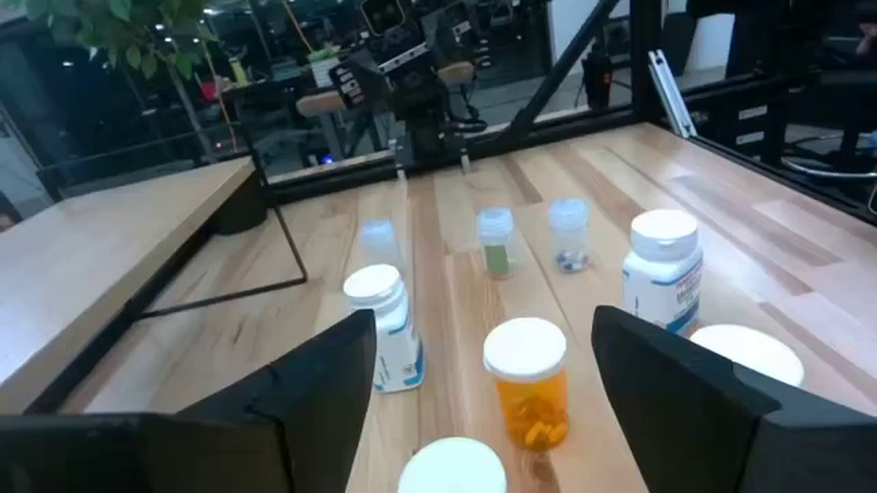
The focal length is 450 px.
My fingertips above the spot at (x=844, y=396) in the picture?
Yes.
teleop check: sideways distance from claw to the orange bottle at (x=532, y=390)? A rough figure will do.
Right: 4 centimeters.
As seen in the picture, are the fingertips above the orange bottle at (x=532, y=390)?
Yes.
